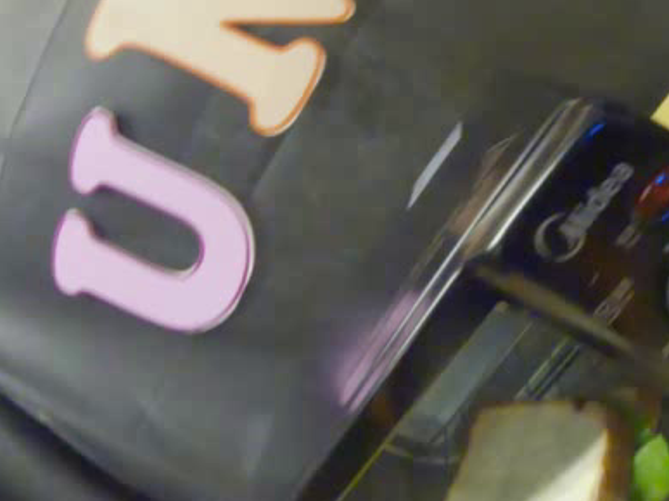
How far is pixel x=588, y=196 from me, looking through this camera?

The depth is 4.5 in.

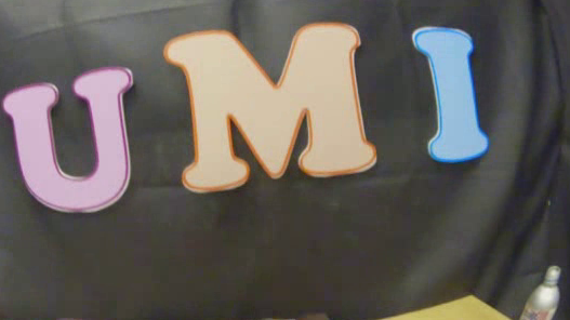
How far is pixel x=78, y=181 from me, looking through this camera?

The depth is 24.0 in.

